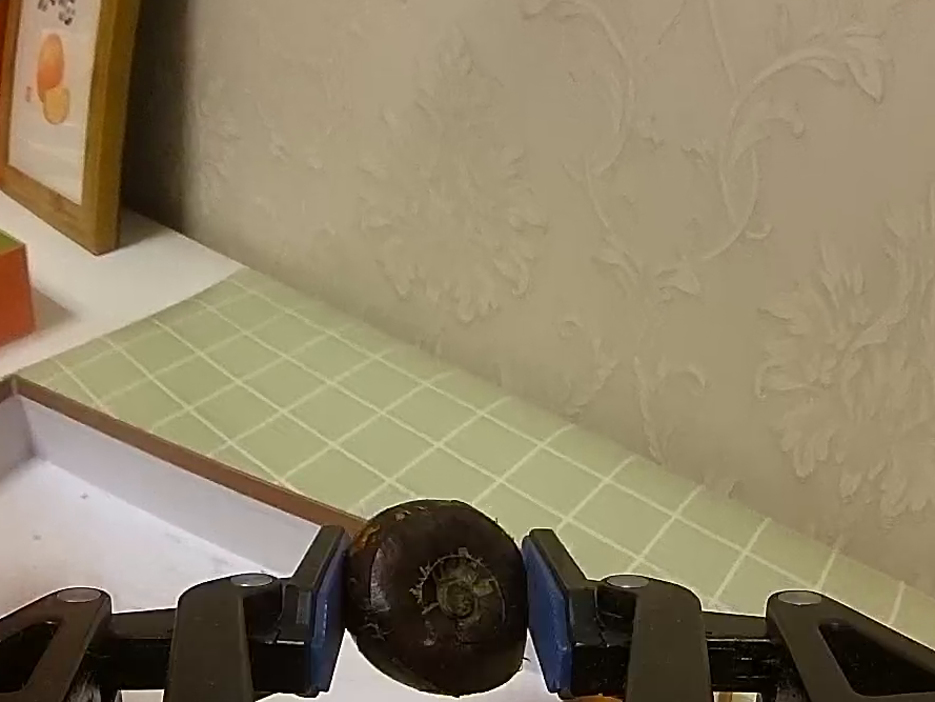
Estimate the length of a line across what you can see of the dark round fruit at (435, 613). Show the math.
Actual size ≈ 3.3 cm
Endpoints: (435, 501), (435, 693)
Size in the image = 693 − 501 = 192 px
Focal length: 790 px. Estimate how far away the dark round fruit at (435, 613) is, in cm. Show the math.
Depth = focal length × actual size / size in the image = 790 × 3.3 / 192 = 13.6 cm
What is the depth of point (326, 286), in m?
0.55
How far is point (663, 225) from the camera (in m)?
0.38
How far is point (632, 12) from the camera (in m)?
0.35
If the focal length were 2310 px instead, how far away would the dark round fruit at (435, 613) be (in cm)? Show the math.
Depth = focal length × actual size / size in the image = 2310 × 3.3 / 192 = 39.7 cm
